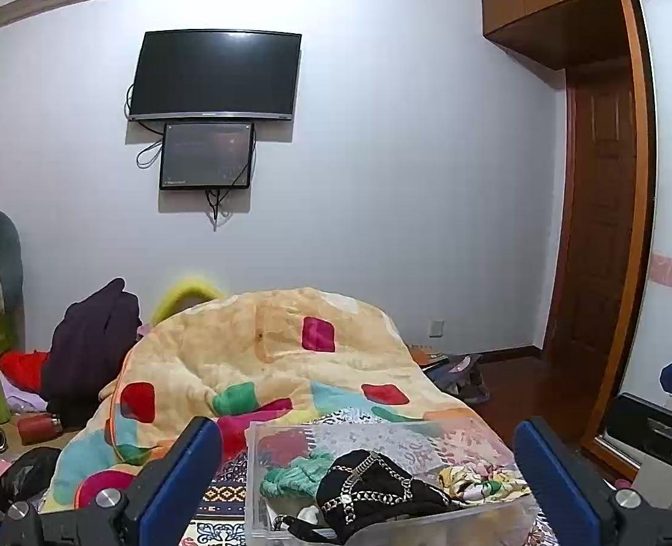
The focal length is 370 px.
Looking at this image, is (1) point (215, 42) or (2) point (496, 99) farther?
(2) point (496, 99)

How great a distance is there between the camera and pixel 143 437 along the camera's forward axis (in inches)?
23.39

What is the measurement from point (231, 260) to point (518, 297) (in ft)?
5.750

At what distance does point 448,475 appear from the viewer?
0.938 ft

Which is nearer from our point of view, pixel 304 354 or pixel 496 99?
pixel 304 354

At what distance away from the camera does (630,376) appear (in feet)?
3.429

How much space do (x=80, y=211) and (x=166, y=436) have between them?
1285 mm

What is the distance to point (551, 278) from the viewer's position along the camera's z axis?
2187mm

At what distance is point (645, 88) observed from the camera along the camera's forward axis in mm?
886

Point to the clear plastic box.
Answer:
[271, 543]

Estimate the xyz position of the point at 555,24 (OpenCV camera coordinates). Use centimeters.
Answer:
(112.0, -140.3, 140.4)

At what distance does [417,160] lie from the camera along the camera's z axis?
1.826m

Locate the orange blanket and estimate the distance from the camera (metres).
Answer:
(249, 350), 0.824 metres

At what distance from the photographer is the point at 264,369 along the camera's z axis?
785mm

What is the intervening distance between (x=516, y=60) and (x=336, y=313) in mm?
2093

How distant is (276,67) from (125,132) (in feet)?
2.389

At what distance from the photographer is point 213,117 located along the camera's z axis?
4.742ft

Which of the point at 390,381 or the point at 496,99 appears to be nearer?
the point at 390,381

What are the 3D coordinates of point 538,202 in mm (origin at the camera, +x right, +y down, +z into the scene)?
(1288, -492, 2114)
